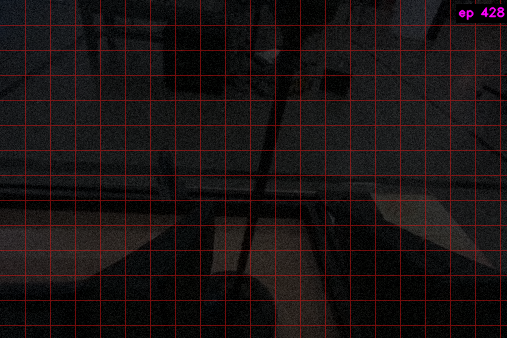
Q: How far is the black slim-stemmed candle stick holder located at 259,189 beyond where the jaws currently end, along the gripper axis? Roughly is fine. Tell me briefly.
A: 4 cm ahead.
